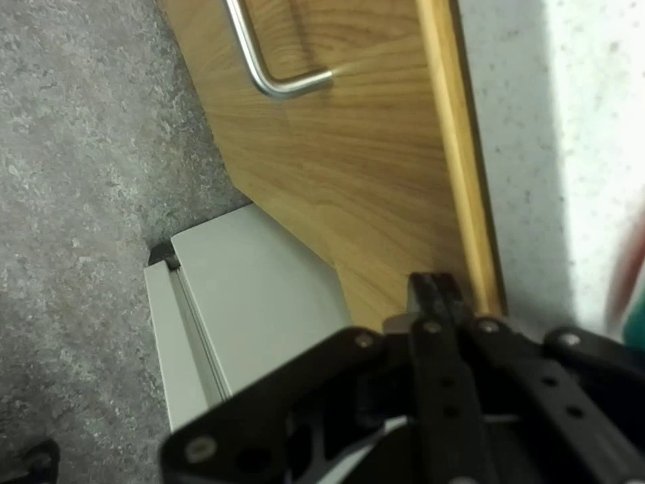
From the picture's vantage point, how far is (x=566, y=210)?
118 millimetres

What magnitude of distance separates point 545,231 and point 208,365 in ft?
1.329

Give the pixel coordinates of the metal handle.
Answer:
(252, 54)

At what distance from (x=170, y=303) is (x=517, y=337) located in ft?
1.938

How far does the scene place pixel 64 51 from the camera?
0.812m

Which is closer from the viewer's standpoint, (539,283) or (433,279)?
(539,283)

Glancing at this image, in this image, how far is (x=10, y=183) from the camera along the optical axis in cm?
83.5

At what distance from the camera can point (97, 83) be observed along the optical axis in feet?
2.750

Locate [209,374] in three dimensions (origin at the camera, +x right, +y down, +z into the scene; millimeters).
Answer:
(-105, 123, 460)

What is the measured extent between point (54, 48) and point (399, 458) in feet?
3.000

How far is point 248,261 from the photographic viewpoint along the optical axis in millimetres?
674

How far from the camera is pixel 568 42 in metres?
0.102

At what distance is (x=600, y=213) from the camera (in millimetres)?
119

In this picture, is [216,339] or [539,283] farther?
[216,339]

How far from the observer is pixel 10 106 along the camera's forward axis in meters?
0.806

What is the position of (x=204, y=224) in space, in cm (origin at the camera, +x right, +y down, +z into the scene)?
(-21.4, -3.2, 90.6)

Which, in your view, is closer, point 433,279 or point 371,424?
point 371,424

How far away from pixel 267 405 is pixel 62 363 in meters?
0.990
